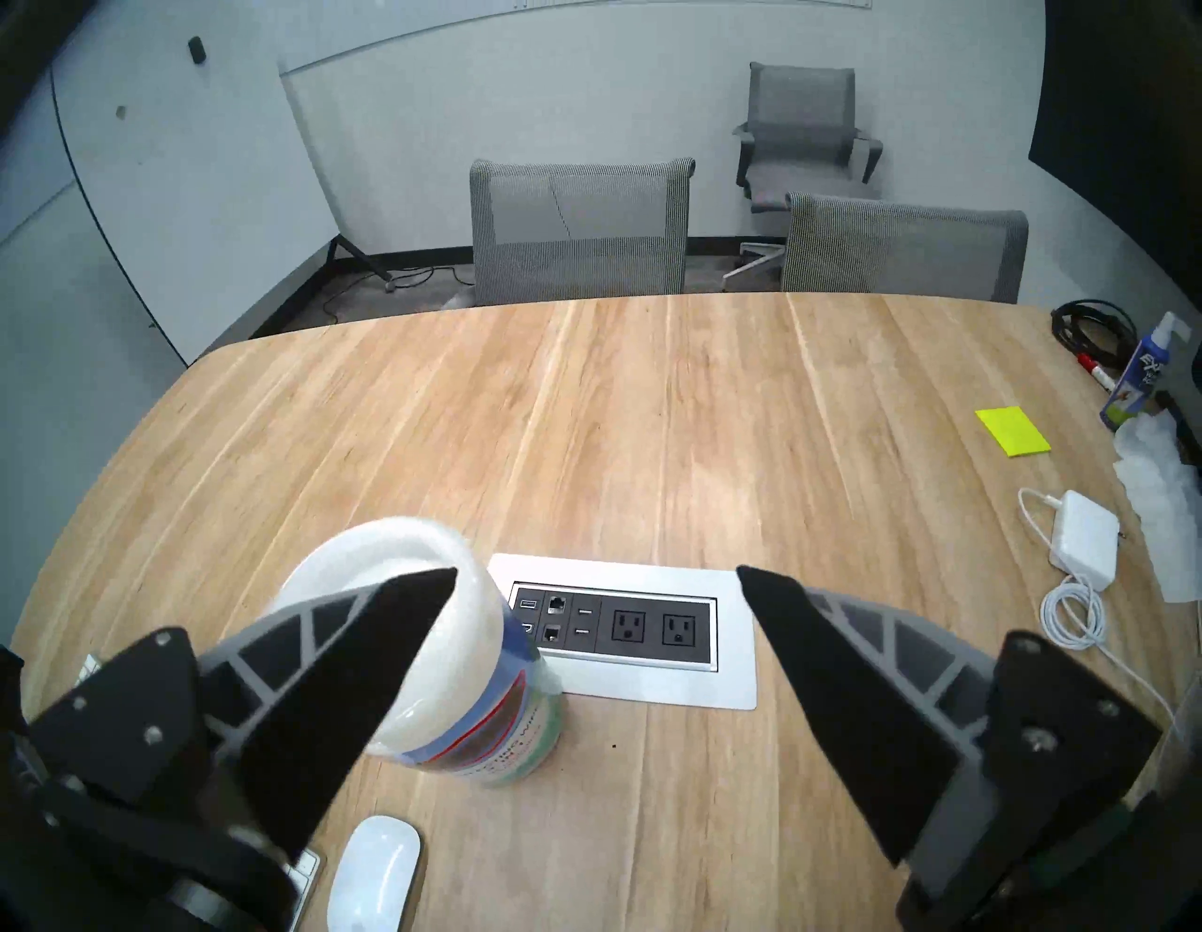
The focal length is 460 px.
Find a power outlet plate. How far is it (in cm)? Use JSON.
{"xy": [695, 655], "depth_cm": 36.6}
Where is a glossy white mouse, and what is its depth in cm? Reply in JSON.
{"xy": [377, 865], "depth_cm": 26.3}
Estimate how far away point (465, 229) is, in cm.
240.5
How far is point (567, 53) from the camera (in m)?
1.74
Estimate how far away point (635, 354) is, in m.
0.65
